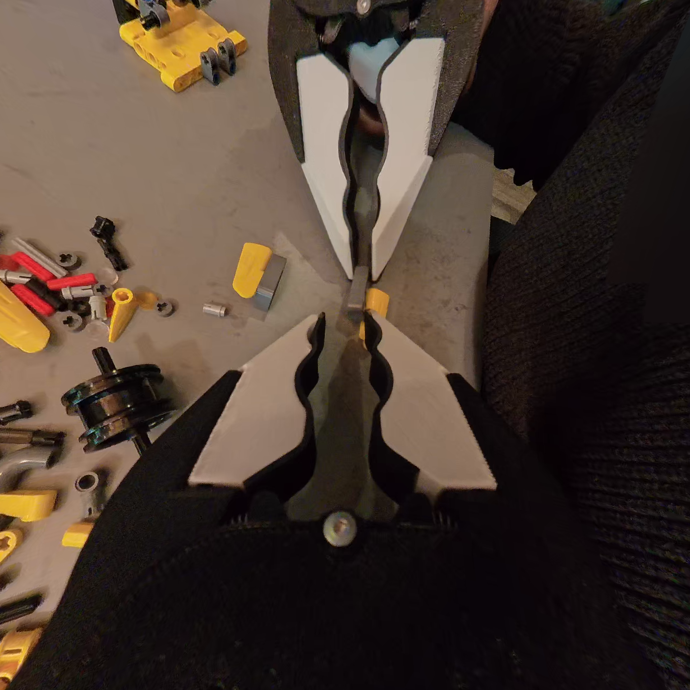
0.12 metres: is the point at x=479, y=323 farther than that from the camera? yep
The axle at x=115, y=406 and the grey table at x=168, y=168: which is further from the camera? the grey table
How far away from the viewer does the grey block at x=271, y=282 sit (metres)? approx. 0.144 metres
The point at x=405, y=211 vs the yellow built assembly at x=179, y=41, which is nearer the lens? the point at x=405, y=211
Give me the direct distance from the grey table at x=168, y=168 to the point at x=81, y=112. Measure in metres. approx. 0.047 metres
